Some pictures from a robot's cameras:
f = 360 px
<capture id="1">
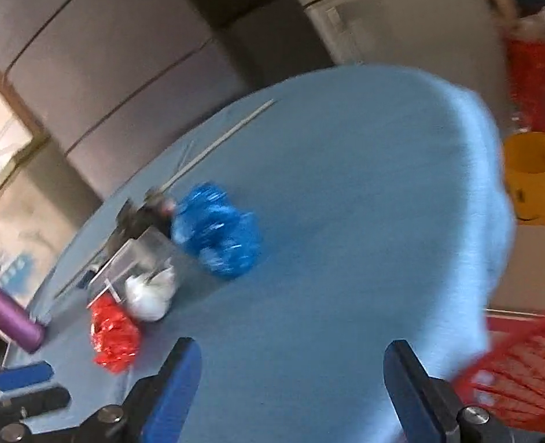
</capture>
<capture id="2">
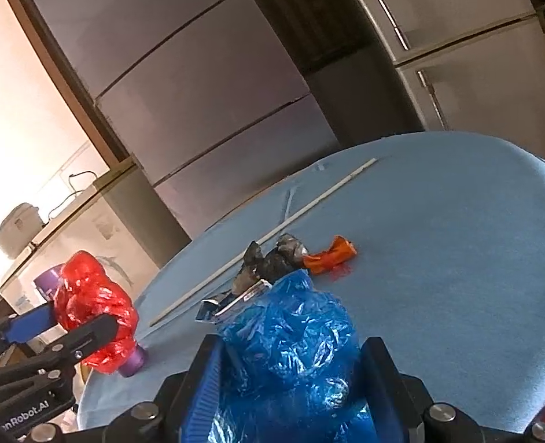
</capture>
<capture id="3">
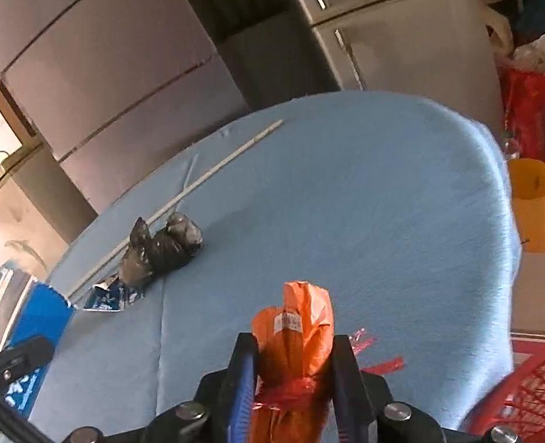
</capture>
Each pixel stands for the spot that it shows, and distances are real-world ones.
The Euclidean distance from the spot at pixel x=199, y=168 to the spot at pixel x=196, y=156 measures 3.4 inches.
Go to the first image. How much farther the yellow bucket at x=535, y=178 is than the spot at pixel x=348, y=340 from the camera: 18.2 inches.
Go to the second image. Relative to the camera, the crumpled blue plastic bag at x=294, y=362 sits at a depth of 4.0 inches.
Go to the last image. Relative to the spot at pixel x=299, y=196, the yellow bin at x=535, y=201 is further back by 10.6 inches.
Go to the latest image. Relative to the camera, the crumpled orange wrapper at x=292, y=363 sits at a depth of 4.0 inches.
